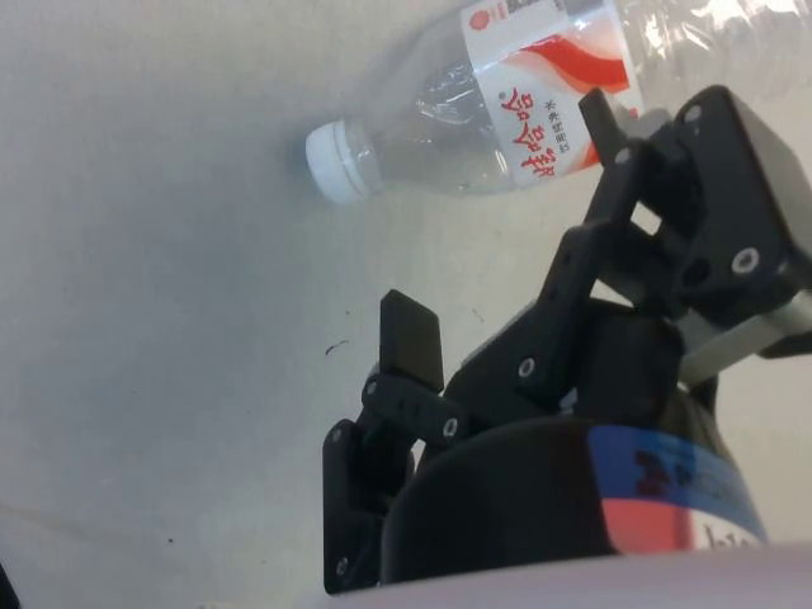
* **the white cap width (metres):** 0.018
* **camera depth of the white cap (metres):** 0.292
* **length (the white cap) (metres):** 0.031
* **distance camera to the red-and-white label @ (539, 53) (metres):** 0.254
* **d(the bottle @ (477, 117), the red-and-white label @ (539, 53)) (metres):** 0.029
